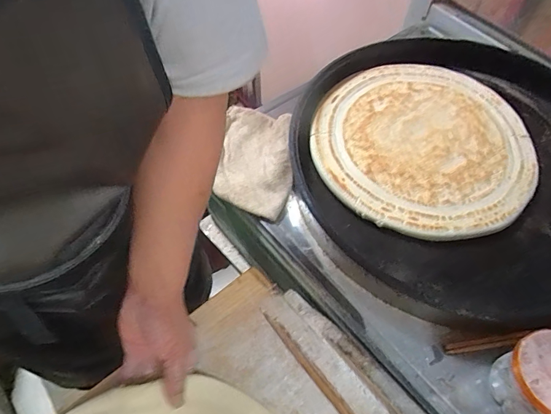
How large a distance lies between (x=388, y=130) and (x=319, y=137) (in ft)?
0.40

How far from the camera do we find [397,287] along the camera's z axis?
453 millimetres

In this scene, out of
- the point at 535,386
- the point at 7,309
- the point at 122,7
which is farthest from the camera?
the point at 7,309

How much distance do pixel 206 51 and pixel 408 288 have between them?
35.3cm

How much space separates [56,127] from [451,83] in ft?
2.24

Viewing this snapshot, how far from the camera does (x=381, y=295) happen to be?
0.51m

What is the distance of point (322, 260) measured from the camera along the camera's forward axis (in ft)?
1.79

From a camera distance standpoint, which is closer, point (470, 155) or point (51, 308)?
point (51, 308)

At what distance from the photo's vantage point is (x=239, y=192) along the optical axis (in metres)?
0.59

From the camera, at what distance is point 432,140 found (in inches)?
24.52

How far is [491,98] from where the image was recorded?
67.9 centimetres

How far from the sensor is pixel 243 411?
417mm

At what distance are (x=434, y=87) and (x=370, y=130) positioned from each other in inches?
6.97

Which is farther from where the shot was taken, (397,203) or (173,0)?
(397,203)

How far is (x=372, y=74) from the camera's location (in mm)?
716

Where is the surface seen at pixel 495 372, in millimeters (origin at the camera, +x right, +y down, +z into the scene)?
(270, 203, 427)

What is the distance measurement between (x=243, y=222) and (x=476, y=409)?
42.3cm

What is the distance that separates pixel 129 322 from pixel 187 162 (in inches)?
7.60

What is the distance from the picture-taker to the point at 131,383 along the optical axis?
42.3 centimetres

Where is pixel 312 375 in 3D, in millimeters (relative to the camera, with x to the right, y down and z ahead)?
(47, 212, 445)

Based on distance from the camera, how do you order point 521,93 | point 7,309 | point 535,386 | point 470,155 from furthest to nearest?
point 521,93
point 470,155
point 7,309
point 535,386

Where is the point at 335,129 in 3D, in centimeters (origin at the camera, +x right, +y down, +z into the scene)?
(10.3, -12.9, 63.8)

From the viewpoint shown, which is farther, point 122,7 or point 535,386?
point 535,386
